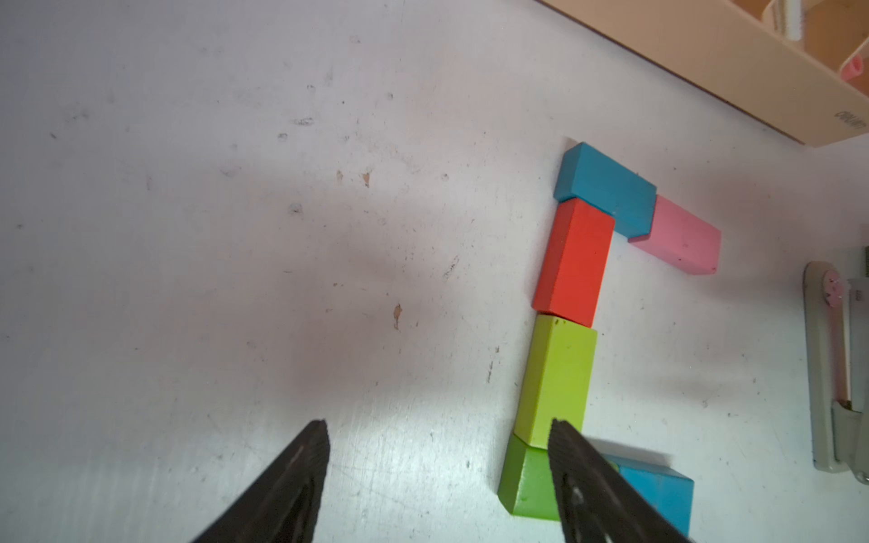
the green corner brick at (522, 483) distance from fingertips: 75 mm
